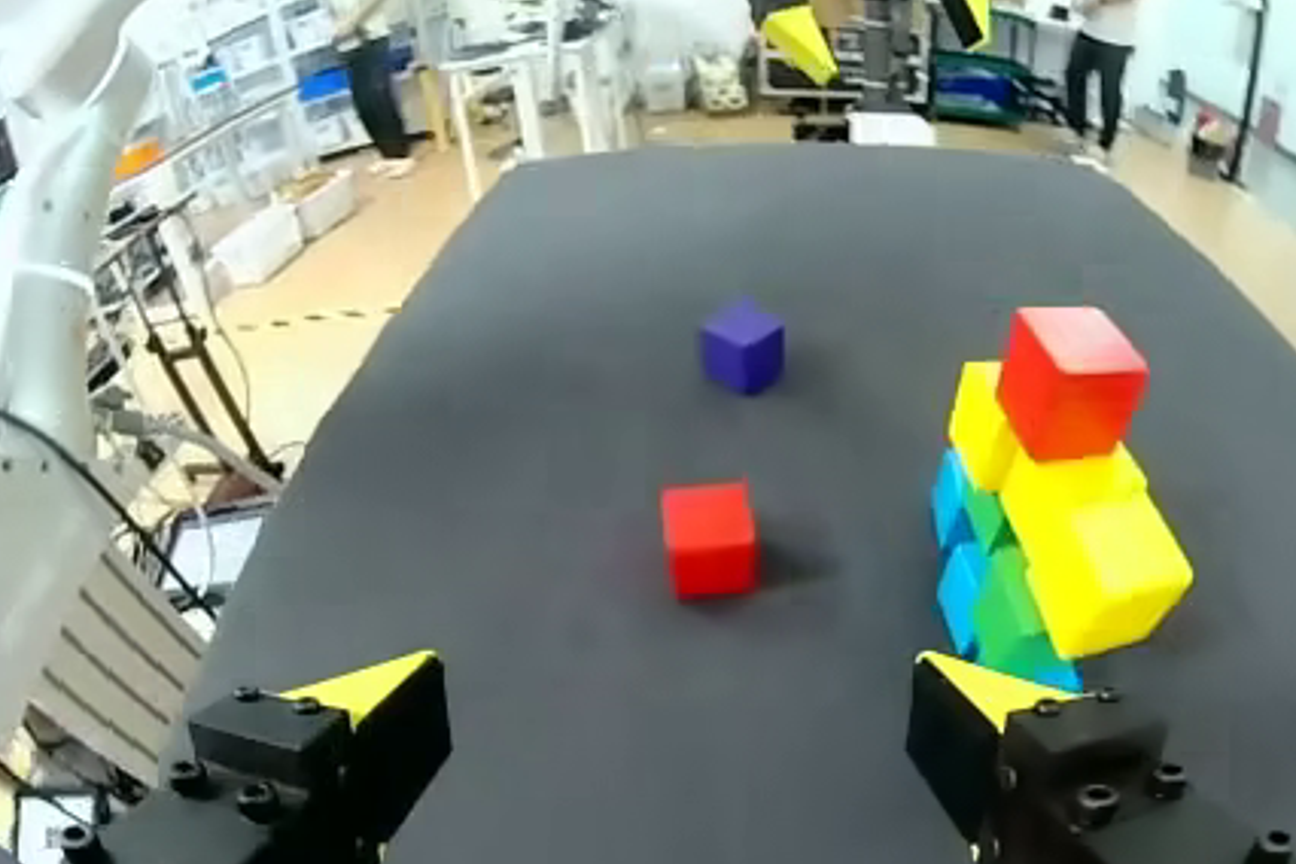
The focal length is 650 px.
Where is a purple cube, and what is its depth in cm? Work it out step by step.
Pixel: (737, 339)
Edge pixels: (705, 322), (781, 373)
Span in pixels = sqrt((781 - 705)**2 + (373 - 322)**2) = 92 px
True span ~ 4.6 cm
Distance from the camera = focal length * true span / span in pixels = 650 * 4.6 / 92 = 32.5 cm
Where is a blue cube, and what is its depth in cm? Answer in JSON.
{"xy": [962, 579], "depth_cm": 20.6}
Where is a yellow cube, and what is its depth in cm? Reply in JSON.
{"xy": [1118, 573], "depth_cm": 12.6}
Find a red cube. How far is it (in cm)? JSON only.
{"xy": [1078, 375], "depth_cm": 13.5}
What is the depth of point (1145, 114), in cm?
338.6
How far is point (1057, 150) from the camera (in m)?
3.084
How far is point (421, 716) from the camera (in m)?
0.088
